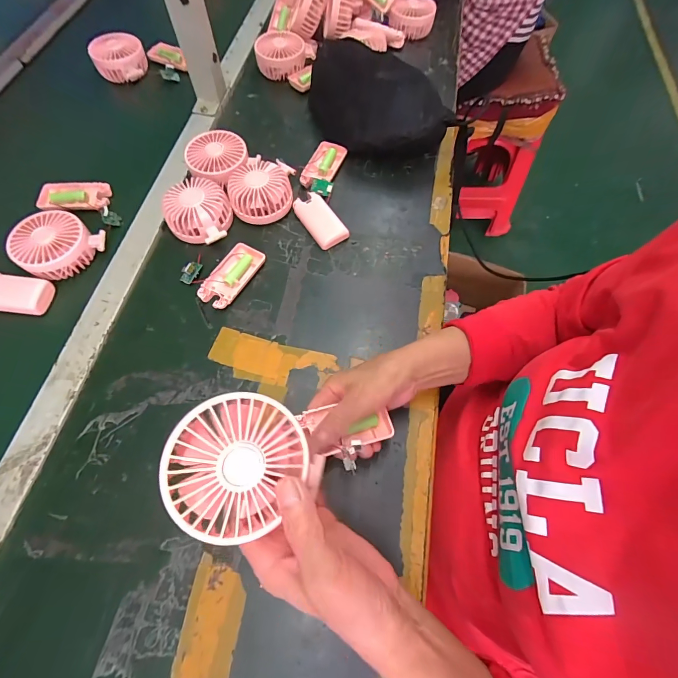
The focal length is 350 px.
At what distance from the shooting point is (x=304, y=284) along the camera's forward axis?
0.46m

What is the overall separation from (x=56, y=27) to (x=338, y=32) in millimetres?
506

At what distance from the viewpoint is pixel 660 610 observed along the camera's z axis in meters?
0.17

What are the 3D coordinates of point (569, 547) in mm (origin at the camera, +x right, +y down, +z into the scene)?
(139, 125, 211)

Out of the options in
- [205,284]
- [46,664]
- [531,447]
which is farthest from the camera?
[205,284]

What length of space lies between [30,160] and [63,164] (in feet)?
0.16

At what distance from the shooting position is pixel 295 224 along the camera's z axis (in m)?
0.51

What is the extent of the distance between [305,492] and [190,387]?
0.24m

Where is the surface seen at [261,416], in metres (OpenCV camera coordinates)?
(-0.050, 0.050, 0.229)

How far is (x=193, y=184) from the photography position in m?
0.48

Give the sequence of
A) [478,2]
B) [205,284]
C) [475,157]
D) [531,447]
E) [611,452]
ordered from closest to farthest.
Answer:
[611,452] < [531,447] < [205,284] < [478,2] < [475,157]

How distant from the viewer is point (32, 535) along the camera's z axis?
1.103 ft

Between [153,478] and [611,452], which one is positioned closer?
[611,452]

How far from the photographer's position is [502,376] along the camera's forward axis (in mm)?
362

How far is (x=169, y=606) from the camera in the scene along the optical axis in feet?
1.04

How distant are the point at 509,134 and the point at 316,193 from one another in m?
0.85

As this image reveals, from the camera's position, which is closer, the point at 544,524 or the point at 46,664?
the point at 544,524

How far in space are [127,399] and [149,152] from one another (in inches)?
21.28

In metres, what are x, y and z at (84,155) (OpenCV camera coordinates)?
(-0.485, -0.349, 0.672)

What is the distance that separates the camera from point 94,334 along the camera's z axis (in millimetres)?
419

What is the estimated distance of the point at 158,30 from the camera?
0.65 metres

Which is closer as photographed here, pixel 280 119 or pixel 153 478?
pixel 153 478

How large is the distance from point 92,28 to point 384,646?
0.98m
